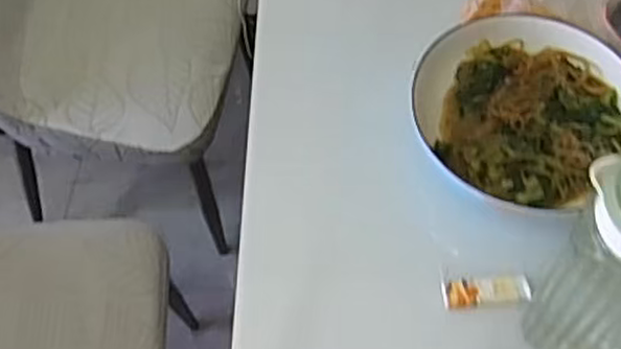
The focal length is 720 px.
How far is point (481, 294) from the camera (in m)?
0.65
